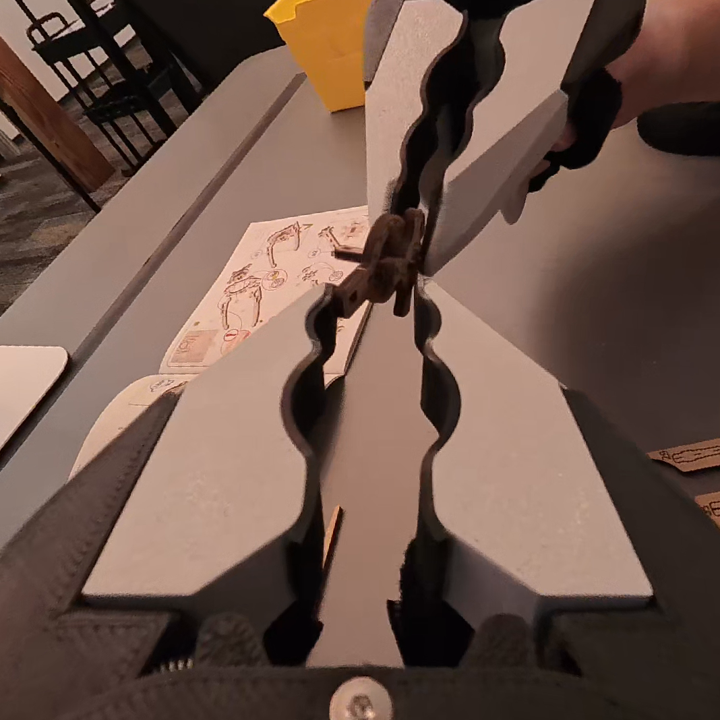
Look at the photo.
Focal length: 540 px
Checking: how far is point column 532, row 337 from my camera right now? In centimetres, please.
25.9 cm
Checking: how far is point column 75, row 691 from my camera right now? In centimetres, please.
5.8 cm
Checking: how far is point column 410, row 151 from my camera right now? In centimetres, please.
16.3 cm
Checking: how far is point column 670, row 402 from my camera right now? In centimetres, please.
21.2 cm
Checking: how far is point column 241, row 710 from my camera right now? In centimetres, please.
5.3 cm
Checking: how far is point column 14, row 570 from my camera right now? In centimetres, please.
7.0 cm
